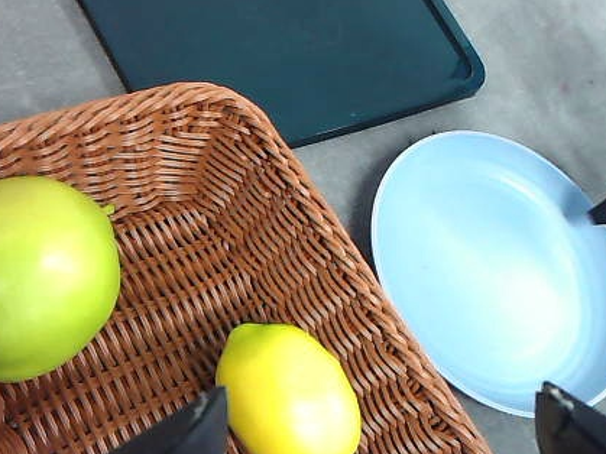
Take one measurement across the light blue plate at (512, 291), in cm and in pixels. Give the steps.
Physical span ≈ 20.3 cm
Edges: (418, 142), (592, 403)
Apparent span = √((592 - 418)² + (403 - 142)²) = 314 px
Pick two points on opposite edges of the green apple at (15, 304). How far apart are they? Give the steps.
Physical span ≈ 7.9 cm
Edges: (15, 177), (15, 380)
Apparent span = 380 - 177 = 203 px
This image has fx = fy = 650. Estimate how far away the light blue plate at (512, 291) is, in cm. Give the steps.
Distance = focal length · physical span / apparent span = 650 · 20.3 / 314 = 42.0 cm
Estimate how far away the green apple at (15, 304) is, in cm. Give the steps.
Distance = focal length · physical span / apparent span = 650 · 7.9 / 203 = 25.3 cm
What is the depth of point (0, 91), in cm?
35.1
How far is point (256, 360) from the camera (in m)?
0.283
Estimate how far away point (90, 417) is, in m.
0.290
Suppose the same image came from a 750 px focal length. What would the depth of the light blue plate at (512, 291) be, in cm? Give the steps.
Distance = focal length · physical span / apparent span = 750 · 20.3 / 314 = 48.5 cm
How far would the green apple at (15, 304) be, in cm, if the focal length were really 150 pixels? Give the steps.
Distance = focal length · physical span / apparent span = 150 · 7.9 / 203 = 5.8 cm
